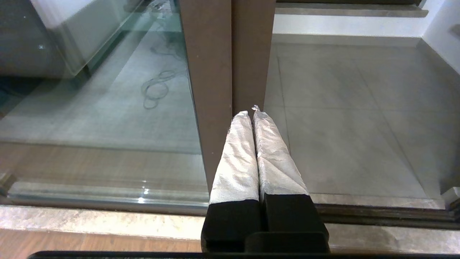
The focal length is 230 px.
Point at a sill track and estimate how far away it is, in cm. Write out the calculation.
Location: (377, 212)
Endpoints: (387, 226), (388, 206)
Apparent size = √((388 − 387)² + (226 − 206)²) = 20 px
Actual size ≈ 9.2 cm
Depth = focal length × actual size / apparent size = 230 × 9.2 / 20 = 105.8 cm
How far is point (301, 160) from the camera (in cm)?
125.6
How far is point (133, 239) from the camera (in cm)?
96.9
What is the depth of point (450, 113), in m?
1.43
